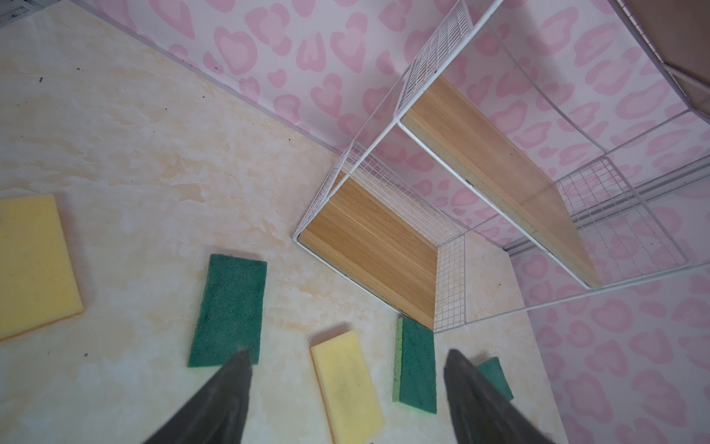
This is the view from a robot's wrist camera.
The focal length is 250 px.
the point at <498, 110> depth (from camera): 0.490 m
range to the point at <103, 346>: 0.234 m
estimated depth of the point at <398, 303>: 0.432 m
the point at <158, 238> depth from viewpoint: 0.297 m
